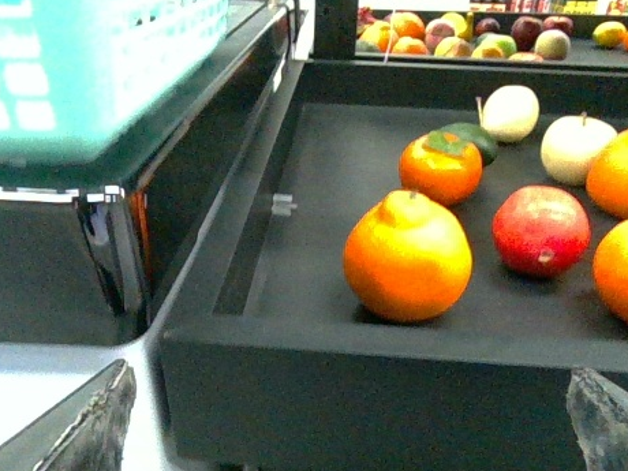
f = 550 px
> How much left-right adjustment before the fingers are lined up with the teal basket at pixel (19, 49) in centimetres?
left by 10.6 cm
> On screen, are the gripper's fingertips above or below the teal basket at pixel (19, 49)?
below
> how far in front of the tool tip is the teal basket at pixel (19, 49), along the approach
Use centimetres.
12.1 cm
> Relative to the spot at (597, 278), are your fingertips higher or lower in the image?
lower
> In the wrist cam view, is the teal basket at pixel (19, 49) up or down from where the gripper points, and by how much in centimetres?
up by 4.1 cm
